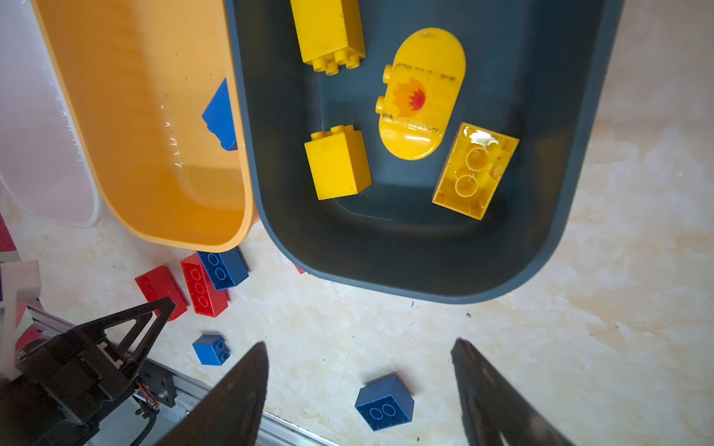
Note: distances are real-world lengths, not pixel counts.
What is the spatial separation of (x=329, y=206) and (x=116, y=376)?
0.236 m

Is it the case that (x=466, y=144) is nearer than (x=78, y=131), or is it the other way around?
(x=466, y=144)

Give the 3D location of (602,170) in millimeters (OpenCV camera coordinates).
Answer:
(145, -24, 150)

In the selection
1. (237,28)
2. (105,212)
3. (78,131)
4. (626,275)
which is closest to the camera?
(237,28)

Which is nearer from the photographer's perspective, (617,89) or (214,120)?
(617,89)

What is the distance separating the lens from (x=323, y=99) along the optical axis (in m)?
0.189

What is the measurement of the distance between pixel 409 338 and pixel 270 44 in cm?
24.1

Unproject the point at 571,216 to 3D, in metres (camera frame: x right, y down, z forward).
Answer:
(0.136, 0.002, 0.162)

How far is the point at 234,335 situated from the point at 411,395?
8.90 inches

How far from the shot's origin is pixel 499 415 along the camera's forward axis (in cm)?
6.6

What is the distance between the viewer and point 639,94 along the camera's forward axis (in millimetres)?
135

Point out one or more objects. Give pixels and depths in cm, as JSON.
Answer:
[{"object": "dark tub", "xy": [425, 262], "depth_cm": 16.1}]

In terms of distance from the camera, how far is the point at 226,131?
188mm

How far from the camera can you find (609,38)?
0.086 metres

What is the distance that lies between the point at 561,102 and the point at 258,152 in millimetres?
155

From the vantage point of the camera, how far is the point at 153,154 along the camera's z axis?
24.3 centimetres

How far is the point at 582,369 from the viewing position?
0.188 m

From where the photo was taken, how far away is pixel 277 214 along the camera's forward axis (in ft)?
0.546
